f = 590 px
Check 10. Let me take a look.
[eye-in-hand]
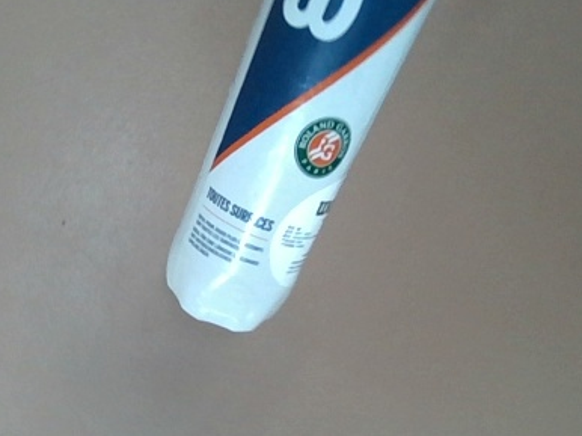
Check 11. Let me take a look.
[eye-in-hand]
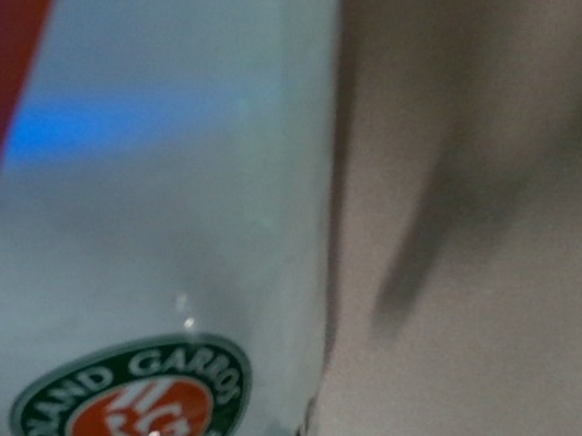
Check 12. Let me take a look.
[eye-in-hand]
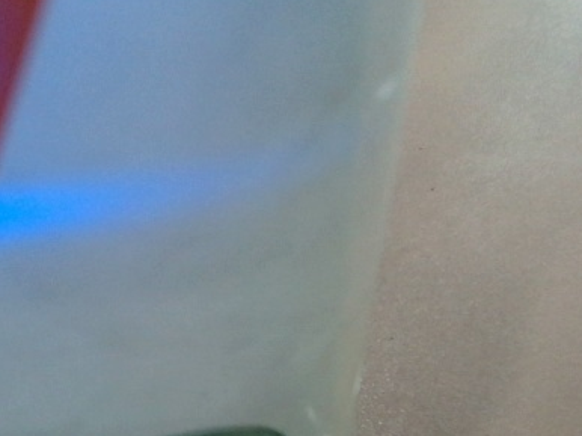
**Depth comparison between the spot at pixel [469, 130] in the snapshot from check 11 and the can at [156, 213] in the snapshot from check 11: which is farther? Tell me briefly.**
the spot at pixel [469, 130] in the snapshot from check 11

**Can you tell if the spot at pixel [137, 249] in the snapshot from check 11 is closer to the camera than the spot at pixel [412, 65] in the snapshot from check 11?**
Yes

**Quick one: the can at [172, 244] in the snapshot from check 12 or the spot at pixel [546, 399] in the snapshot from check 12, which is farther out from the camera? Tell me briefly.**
I'd go with the spot at pixel [546, 399] in the snapshot from check 12.

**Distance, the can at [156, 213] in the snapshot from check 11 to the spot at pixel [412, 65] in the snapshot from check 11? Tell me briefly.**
Roughly 80 mm in a straight line.

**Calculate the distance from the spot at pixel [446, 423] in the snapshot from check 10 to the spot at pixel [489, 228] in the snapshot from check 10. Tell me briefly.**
~163 mm

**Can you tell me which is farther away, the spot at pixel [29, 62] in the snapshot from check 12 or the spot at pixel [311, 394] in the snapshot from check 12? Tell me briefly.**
The spot at pixel [311, 394] in the snapshot from check 12 is the farther one.

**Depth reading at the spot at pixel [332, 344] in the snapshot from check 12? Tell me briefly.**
193 mm or so.

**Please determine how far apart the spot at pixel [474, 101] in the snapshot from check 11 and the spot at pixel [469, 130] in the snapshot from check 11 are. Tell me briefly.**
~6 mm

